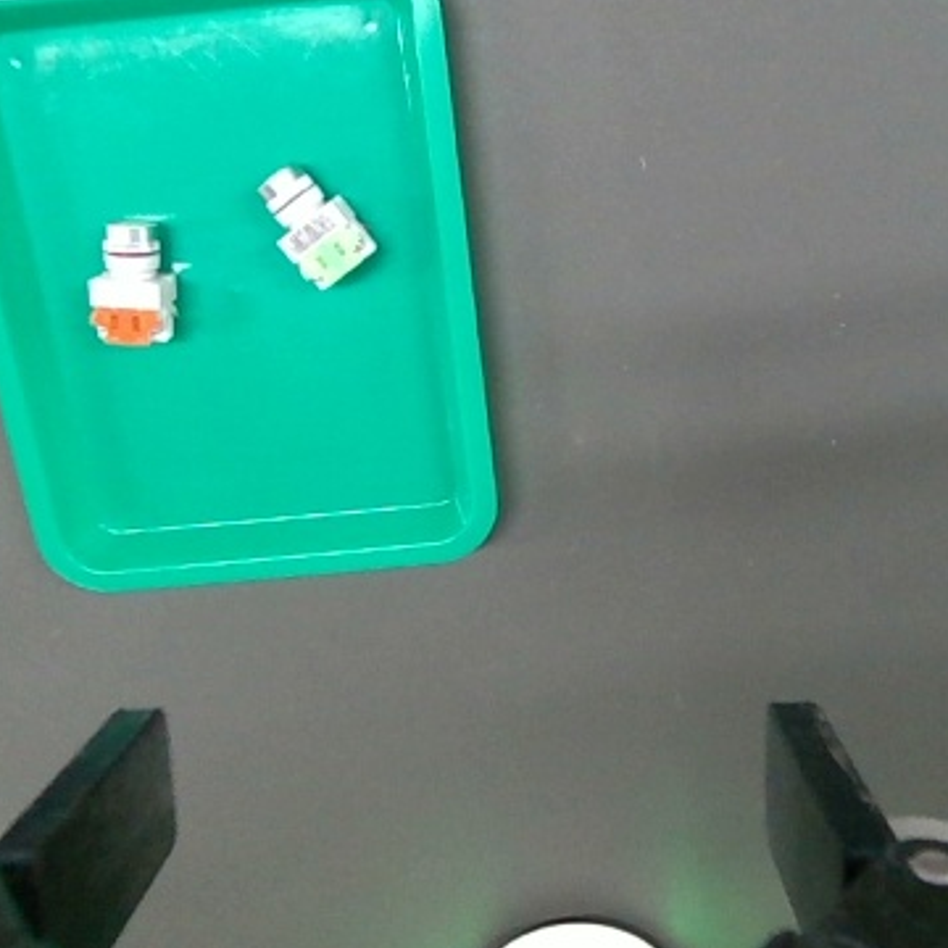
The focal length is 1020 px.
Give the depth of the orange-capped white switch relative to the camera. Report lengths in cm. Roughly 53.6 cm
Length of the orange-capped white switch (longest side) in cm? Roughly 6.6 cm
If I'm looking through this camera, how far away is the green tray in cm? Roughly 58.8 cm
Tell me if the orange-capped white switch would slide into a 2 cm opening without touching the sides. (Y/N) N
